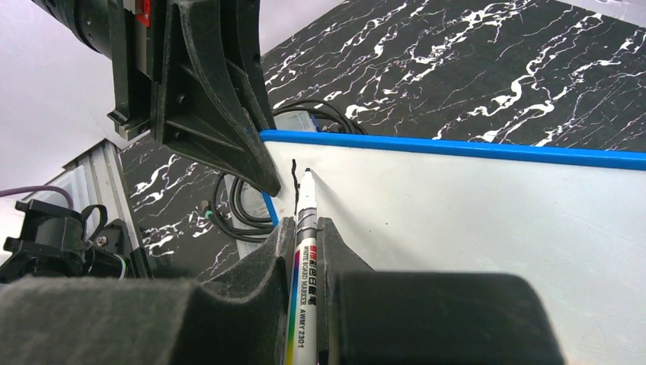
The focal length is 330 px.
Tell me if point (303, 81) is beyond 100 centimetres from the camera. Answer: No.
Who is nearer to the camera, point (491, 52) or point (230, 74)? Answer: Point (230, 74).
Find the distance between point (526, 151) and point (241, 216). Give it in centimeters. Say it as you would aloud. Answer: Thirty centimetres.
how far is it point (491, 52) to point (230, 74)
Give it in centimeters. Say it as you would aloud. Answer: Forty-three centimetres.
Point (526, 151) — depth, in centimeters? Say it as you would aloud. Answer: Fourteen centimetres.
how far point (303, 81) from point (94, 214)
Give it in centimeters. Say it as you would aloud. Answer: Forty centimetres.
